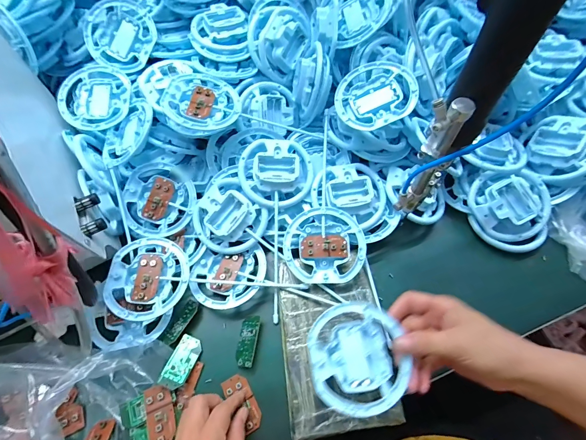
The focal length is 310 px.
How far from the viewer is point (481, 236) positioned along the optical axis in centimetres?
44.7

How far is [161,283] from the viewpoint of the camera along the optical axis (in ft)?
1.307

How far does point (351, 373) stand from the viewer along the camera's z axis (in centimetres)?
32.2

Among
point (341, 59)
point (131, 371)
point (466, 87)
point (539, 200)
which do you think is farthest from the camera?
point (341, 59)

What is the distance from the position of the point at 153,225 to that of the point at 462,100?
0.413 metres

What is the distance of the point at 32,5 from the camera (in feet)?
1.398

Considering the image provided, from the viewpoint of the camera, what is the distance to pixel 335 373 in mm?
324

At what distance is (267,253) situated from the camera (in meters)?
0.423

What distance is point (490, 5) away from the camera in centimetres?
18.5

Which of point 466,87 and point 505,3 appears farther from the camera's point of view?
point 466,87

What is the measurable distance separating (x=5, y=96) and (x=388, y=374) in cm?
58.4

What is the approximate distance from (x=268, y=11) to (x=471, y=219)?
0.438m

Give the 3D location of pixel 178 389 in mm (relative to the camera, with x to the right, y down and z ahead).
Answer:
(-136, 201, 364)

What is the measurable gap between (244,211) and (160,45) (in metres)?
0.336

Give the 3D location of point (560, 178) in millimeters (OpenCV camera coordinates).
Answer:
(381, -59, 436)

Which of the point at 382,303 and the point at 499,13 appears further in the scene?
the point at 382,303

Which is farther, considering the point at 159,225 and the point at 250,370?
the point at 159,225

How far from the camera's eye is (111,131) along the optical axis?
18.33 inches

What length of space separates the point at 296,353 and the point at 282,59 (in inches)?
15.91

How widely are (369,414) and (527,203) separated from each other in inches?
13.71

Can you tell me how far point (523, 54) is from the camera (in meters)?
0.199

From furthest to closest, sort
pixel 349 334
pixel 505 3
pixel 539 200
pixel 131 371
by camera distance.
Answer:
pixel 539 200
pixel 131 371
pixel 349 334
pixel 505 3

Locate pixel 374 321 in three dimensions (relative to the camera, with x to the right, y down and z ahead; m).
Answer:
(0.089, 0.112, 0.336)
